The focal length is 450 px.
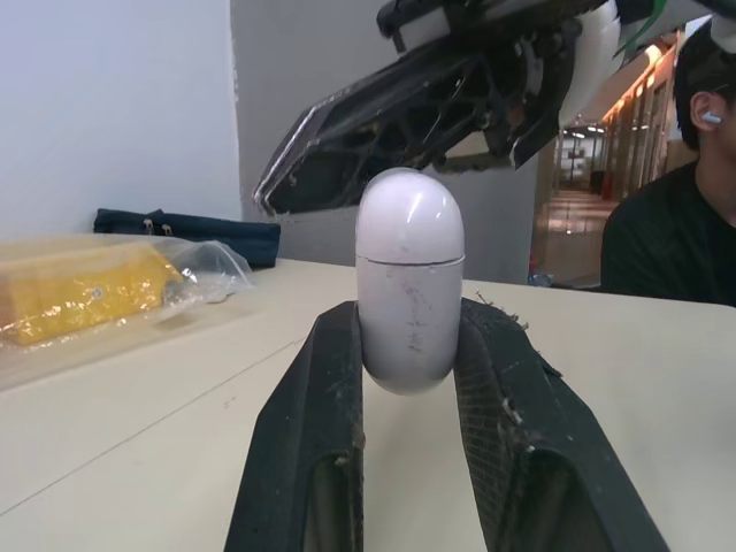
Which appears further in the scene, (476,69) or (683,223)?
(683,223)

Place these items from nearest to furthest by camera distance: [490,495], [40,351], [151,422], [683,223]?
[490,495], [151,422], [40,351], [683,223]

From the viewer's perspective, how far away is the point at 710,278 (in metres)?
0.792

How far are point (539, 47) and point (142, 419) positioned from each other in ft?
0.878

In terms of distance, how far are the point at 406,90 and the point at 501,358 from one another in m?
0.074

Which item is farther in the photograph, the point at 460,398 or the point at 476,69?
the point at 476,69

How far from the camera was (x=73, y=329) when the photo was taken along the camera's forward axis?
388 millimetres

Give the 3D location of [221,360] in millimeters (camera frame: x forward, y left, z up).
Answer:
(333, 112, -65)

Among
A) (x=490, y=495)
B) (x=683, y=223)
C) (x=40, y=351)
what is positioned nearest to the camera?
(x=490, y=495)

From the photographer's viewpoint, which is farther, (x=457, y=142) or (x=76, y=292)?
(x=76, y=292)

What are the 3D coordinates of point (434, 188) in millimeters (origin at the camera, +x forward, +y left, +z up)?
(84, -13, 17)

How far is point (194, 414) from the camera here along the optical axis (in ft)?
0.837

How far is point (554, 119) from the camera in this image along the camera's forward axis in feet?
0.490

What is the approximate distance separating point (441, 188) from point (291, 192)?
0.131 feet

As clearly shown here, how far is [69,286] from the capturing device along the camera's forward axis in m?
0.405

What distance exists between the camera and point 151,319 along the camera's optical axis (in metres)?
0.421

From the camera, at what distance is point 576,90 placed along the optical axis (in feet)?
0.477

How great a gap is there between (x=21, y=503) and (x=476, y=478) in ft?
0.679

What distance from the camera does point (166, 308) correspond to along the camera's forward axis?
43.2cm

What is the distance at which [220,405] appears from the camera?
26.6cm

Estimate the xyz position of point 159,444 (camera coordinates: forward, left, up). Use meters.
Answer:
(0.225, 0.109, -0.088)

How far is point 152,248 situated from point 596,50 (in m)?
0.473

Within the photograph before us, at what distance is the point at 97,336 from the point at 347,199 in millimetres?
351
